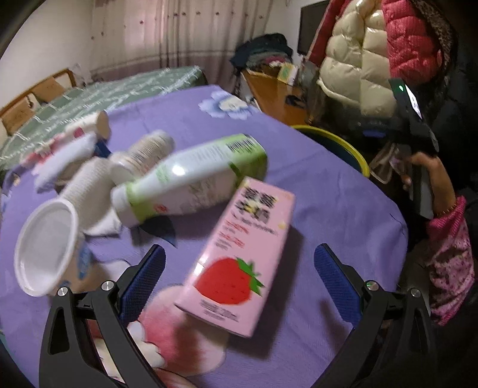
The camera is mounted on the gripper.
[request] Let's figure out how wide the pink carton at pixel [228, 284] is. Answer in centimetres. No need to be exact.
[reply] Looks like 5 cm.
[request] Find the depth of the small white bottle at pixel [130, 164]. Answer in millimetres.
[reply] 161 mm from the camera.
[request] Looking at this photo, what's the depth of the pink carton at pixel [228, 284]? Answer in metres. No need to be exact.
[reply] Maybe 0.10 m.
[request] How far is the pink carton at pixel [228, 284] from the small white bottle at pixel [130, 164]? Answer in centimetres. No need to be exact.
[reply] It comes to 15 cm.
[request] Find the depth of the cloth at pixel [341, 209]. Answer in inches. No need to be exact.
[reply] Estimated at 8 in.
